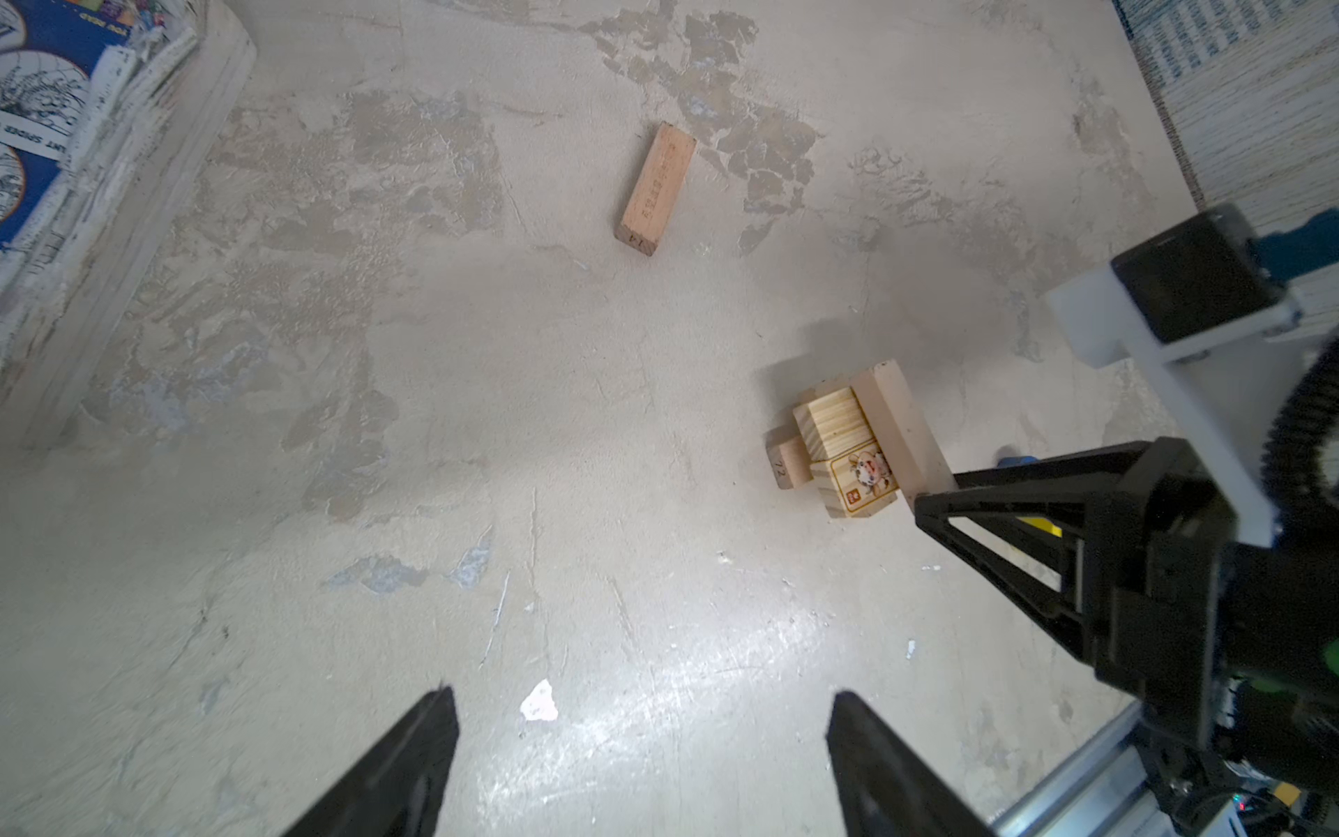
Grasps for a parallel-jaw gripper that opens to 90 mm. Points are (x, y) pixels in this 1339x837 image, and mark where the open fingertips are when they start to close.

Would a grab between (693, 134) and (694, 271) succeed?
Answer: No

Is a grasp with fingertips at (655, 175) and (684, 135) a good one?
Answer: No

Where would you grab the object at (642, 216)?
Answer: [[621, 173], [688, 213]]

